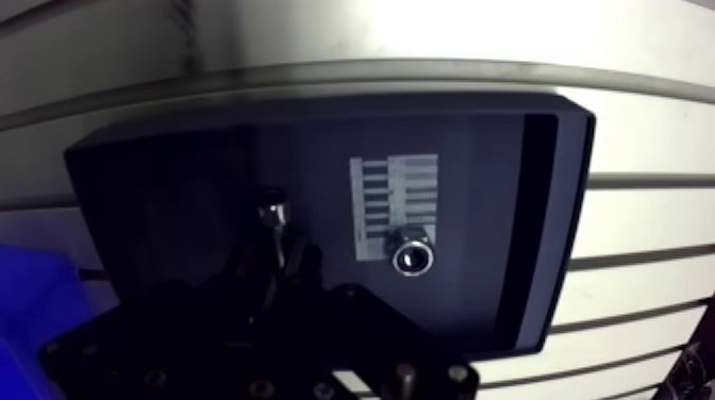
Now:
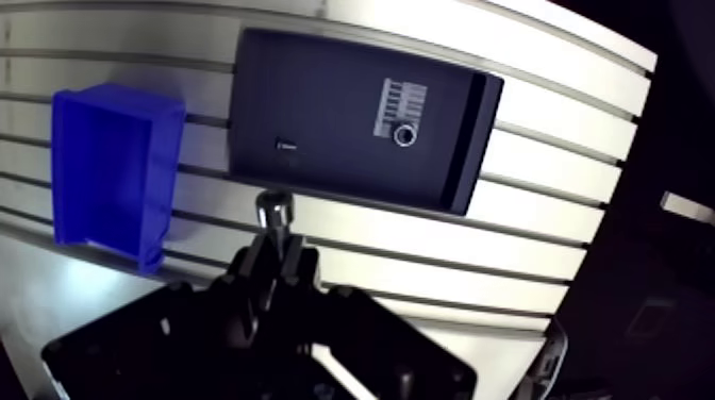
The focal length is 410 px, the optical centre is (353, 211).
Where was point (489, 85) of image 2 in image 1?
[566, 129]
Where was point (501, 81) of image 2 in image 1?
[589, 116]
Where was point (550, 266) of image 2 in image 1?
[659, 339]
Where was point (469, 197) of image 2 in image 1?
[547, 320]
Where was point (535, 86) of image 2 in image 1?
[634, 96]
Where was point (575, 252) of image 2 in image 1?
[691, 313]
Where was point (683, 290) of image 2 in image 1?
out of view
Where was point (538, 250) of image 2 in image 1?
[644, 329]
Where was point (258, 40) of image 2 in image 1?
[103, 156]
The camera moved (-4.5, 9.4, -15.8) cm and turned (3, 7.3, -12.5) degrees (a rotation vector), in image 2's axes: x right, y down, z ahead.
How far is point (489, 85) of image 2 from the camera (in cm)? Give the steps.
Same point in image 1: (566, 129)
Lens distortion: too large to triangulate
Depth by eye ≈ 30.2 cm
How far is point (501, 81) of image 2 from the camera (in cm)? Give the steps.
Same point in image 1: (589, 116)
Lens distortion: too large to triangulate
Depth by eye ≈ 29.8 cm
